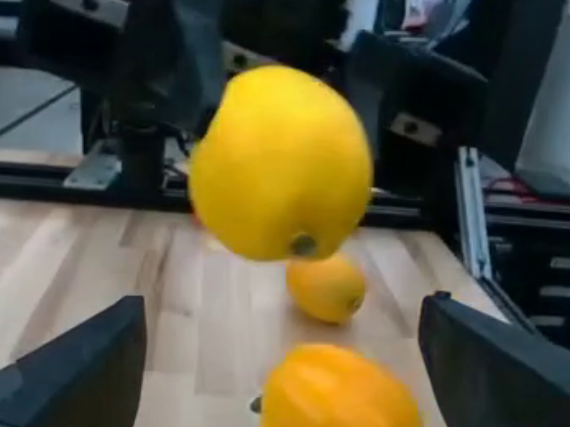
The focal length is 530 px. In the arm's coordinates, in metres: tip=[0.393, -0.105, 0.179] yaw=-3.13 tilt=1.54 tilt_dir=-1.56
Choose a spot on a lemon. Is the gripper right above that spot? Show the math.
Lemon: at (281, 160)
Where the gripper would land: below the picture
Offset right in the picture ≈ -0.004 m
Offset up in the picture ≈ 0.027 m
Picture right, in the arm's axes = (cos(yaw), sin(yaw)) = (cos(-3.13), sin(-3.13)) = (-1.000, -0.012)
Picture up, in the arm's axes = (-sin(yaw), cos(yaw)) = (0.012, -1.000)
Move = offset right * picture right + offset up * picture up = -0.004 * (-1.000, -0.012) + 0.027 * (0.012, -1.000) = (0.004, -0.027) m
Goal = tip + move = (0.393, -0.105) + (0.004, -0.027) = (0.397, -0.132) m
Distance to move = sqrt(0.004^2 + (-0.027)^2) = 0.027 m
Lined up (within 0.02 m)? 0.027 >= 0.02, so no
